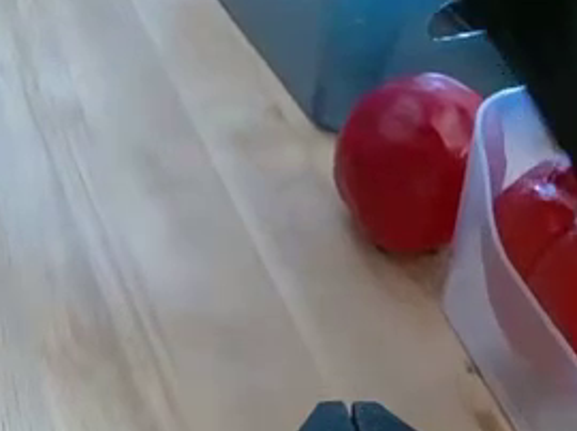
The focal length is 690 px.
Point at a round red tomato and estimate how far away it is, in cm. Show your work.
Position in the image: (409, 158)
Edges: (381, 249), (419, 74)
Apparent size = √((419 − 381)² + (249 − 74)²) = 179 px
Actual size ≈ 6.7 cm
Depth = focal length × actual size / apparent size = 690 × 6.7 / 179 = 25.8 cm
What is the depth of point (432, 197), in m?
0.25
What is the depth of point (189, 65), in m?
0.36
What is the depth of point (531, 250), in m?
0.20
